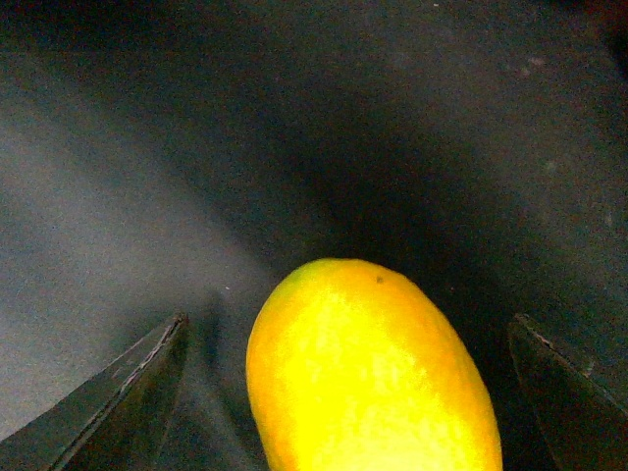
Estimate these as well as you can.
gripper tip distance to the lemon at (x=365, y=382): 3cm
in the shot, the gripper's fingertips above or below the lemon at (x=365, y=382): above
